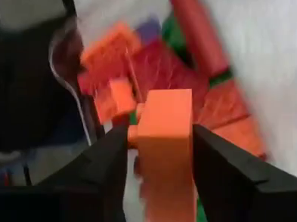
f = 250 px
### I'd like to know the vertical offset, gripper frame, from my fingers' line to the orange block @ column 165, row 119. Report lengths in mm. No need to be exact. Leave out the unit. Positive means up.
13

